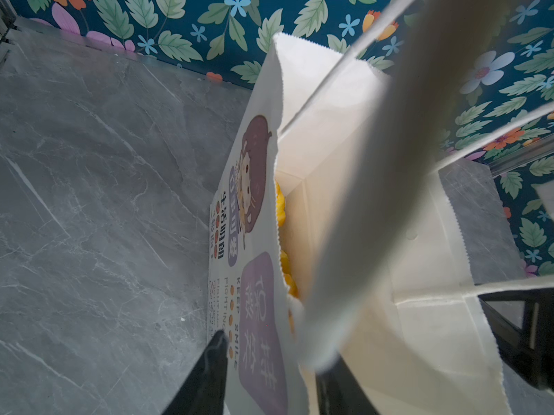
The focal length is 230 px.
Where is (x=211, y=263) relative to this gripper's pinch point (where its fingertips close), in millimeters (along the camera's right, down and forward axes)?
(-79, 14, 194)

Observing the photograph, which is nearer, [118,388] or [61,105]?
[118,388]

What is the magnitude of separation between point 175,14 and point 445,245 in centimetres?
48.5

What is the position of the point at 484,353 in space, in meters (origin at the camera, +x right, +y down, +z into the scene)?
(0.112, 0.074, 0.126)

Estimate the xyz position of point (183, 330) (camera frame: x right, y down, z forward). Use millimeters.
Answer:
(-125, 153, 304)

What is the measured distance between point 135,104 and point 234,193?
334 millimetres

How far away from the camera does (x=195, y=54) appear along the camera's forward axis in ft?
1.446

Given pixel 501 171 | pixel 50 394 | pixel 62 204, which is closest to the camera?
pixel 50 394

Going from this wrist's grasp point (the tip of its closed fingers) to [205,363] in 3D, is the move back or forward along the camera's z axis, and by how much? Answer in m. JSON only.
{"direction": "back", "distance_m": 0.020}

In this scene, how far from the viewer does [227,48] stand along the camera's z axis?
432 mm

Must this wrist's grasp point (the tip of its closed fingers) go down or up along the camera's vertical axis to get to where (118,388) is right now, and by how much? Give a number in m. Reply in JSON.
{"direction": "down", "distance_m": 0.146}

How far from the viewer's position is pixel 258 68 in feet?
1.528

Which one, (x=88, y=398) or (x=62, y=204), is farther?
(x=62, y=204)

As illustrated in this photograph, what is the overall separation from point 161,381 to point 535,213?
94.1 cm

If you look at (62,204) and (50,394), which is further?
(62,204)

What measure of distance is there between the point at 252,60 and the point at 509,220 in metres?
0.830

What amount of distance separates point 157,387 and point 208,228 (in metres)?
0.197

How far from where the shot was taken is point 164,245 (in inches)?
12.99

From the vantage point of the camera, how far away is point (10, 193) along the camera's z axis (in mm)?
288

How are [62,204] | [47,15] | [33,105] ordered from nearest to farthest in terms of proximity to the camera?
[62,204] → [33,105] → [47,15]

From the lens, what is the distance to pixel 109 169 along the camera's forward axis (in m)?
0.339

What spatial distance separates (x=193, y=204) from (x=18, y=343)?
9.49 inches

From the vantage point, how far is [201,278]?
0.333m

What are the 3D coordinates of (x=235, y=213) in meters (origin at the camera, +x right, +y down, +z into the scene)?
(-0.031, 0.005, 0.168)

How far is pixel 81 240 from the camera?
0.976 feet

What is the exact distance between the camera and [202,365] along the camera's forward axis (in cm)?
7.2

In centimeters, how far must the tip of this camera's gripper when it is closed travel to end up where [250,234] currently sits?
5.4
